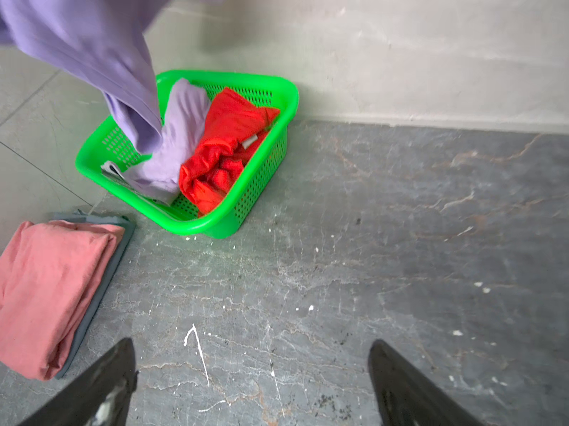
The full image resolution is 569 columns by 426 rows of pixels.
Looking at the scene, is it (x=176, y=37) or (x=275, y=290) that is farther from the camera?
(x=176, y=37)

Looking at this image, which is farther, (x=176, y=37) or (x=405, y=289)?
(x=176, y=37)

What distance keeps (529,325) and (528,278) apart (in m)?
0.044

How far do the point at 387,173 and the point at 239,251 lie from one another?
234 mm

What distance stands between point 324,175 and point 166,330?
0.305m

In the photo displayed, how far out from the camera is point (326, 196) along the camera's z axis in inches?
14.13

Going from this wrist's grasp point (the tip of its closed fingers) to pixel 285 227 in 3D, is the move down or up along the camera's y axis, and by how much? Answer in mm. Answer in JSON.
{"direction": "up", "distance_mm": 30}

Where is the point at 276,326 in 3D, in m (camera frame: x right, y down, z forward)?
(-0.012, 0.125, 0.282)

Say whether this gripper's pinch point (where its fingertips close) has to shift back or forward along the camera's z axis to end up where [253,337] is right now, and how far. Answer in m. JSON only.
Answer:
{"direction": "forward", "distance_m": 0.187}

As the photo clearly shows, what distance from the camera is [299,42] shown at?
1.232ft

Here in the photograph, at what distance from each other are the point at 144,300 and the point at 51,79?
45.4cm

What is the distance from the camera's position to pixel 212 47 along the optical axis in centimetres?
42.5

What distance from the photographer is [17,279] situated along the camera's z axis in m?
0.330

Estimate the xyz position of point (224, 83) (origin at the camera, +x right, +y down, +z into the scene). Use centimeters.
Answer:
(-10.7, -21.1, 40.5)

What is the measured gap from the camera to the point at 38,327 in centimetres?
27.9

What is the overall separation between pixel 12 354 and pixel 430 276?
1.716ft

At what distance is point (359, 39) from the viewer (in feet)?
1.151

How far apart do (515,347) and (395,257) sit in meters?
0.113

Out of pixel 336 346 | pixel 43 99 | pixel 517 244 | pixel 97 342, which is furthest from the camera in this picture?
pixel 43 99

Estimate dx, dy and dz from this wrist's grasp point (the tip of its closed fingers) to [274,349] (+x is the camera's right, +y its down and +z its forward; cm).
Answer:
(0.1, 9.4, 17.8)

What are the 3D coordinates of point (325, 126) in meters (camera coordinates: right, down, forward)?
(0.068, -0.142, 0.430)

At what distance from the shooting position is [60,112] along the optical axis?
437mm

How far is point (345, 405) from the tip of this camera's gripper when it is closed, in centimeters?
20.2

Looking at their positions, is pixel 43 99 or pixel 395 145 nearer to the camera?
pixel 395 145

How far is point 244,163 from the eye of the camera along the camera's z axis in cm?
32.2

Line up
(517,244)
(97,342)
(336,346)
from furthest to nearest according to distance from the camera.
(97,342)
(517,244)
(336,346)

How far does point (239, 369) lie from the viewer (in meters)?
0.266
